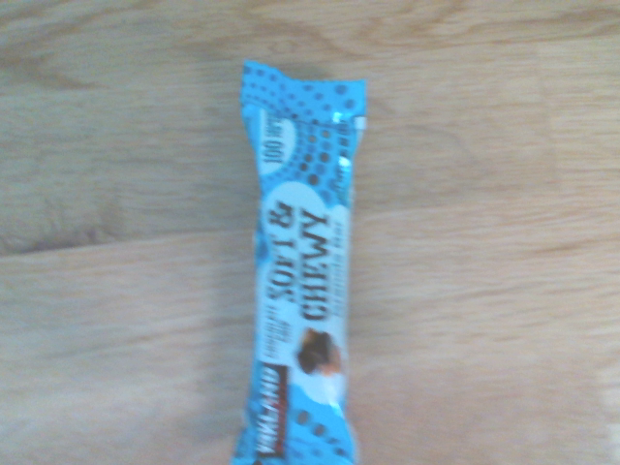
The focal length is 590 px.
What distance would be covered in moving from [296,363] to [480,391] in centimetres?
6.6

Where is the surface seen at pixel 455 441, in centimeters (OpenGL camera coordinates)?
(4.8, -7.1, -19.6)

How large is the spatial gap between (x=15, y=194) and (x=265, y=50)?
0.095 meters

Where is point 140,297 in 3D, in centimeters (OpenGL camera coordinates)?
(-5.6, -2.3, -19.4)

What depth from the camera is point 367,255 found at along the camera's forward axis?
19.7 centimetres

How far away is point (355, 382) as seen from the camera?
0.195 m

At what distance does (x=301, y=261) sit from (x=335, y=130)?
4.3cm

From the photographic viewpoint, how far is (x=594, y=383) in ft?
0.651

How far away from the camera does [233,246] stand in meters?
0.196

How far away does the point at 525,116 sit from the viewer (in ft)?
0.662

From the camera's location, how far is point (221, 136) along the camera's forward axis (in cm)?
19.8

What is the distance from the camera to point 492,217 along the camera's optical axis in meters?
0.199

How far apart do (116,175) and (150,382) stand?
2.71 inches

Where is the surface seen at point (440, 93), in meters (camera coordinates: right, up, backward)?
(0.044, 0.046, -0.201)

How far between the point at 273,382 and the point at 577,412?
4.08 inches

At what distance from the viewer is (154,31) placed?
19.9 centimetres

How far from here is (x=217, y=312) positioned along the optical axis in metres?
0.195

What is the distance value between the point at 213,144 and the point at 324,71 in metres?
0.045
